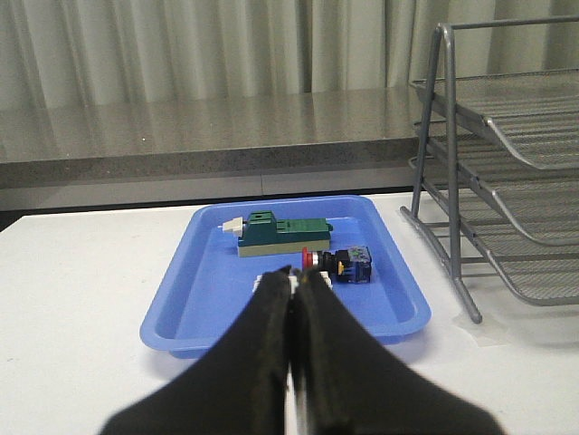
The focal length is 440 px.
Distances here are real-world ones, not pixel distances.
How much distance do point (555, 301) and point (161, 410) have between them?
40.0 centimetres

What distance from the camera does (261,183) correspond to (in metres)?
0.76

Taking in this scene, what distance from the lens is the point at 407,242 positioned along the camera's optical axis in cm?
58.9

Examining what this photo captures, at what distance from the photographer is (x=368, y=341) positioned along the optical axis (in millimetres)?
81

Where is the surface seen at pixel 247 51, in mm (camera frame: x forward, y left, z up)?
(1181, 114, 387)

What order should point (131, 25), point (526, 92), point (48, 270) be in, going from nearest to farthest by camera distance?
point (48, 270) < point (526, 92) < point (131, 25)

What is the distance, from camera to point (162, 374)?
392 mm

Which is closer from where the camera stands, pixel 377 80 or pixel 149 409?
pixel 149 409

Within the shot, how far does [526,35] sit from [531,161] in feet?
3.44

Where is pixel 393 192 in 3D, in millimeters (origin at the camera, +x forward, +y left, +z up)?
(762, -178, 8)

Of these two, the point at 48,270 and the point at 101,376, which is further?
the point at 48,270

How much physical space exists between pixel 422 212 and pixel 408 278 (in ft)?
0.73

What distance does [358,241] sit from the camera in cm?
59.7

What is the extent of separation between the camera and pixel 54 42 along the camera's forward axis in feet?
3.99

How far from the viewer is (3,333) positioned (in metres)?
0.46

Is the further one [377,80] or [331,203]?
[377,80]

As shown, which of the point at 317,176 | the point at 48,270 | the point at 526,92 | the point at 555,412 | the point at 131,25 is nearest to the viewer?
the point at 555,412

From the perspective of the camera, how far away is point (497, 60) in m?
1.25

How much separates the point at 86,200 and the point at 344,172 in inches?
17.58

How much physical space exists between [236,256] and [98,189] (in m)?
0.33

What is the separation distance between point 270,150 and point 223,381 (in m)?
0.67

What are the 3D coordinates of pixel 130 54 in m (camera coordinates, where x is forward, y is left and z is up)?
(1.213, 0.433, 0.386)

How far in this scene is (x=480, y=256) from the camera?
52.0 centimetres
